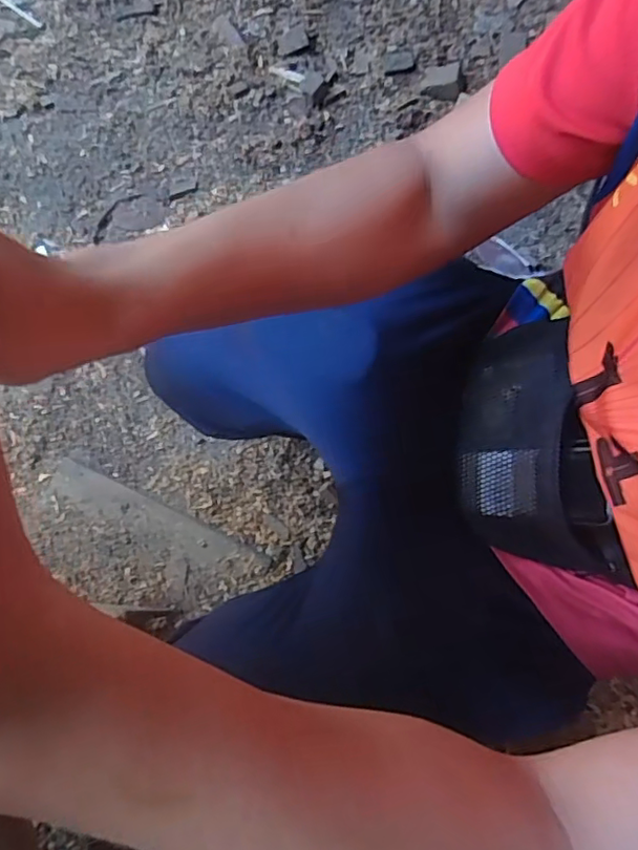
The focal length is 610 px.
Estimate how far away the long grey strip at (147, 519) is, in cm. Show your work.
Edges: (57, 466), (265, 565)
True size ≈ 30.2 cm
Size in pixels = √((265 − 57)² + (565 − 466)²) = 230 px
Distance = focal length × true size ÷ size in pixels = 610 × 30.2 ÷ 230 = 80.1 cm
